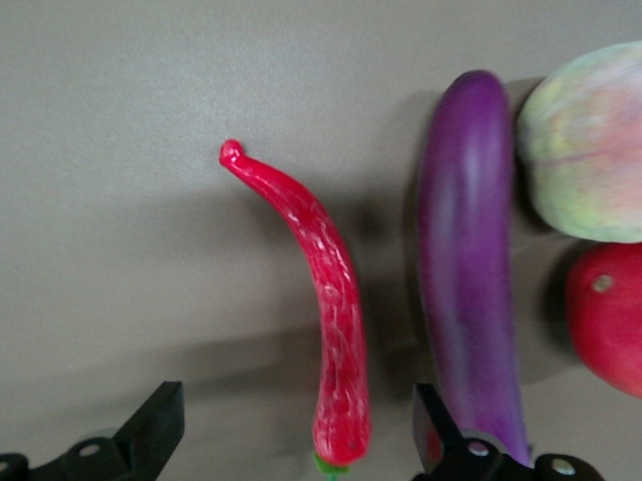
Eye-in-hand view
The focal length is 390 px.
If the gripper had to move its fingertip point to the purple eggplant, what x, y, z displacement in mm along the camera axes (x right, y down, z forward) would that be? (66, -93, -13)
